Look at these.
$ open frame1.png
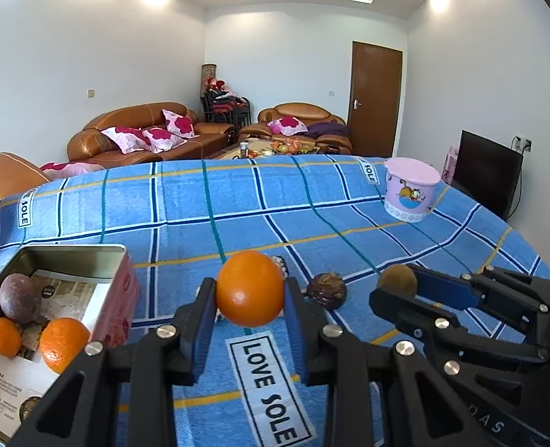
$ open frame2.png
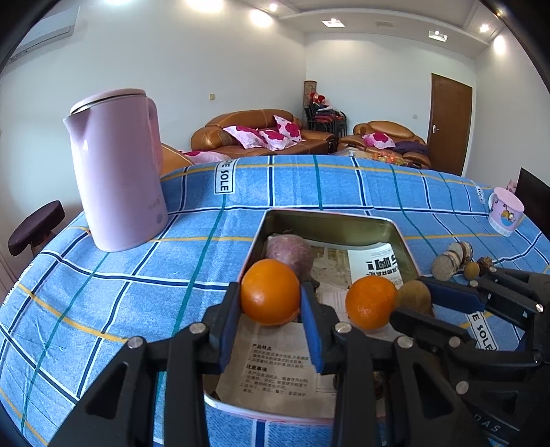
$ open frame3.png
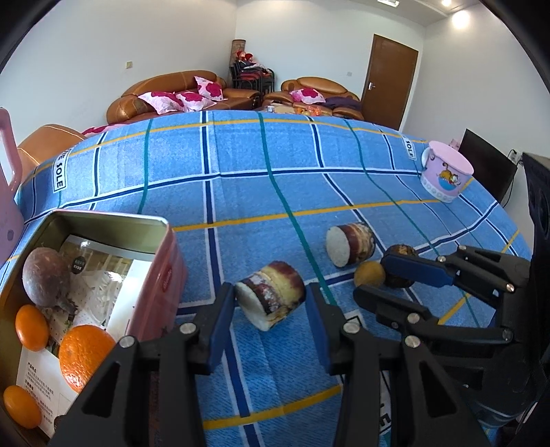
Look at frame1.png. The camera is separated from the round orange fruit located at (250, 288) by 0.11 m.
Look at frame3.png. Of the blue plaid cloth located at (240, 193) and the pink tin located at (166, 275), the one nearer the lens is the pink tin.
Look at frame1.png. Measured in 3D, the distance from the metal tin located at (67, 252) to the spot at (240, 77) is 4.41 m.
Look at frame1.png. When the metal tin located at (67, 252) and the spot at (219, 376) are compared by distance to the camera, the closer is the spot at (219, 376).
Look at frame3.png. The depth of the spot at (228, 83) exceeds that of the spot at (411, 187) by 2.79 m.
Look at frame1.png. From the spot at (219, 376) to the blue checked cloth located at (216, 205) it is 0.24 m.
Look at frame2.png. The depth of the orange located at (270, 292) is 0.11 m.
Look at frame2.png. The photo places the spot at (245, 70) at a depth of 2.35 m.
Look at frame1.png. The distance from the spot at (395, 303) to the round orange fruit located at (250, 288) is 0.08 m.
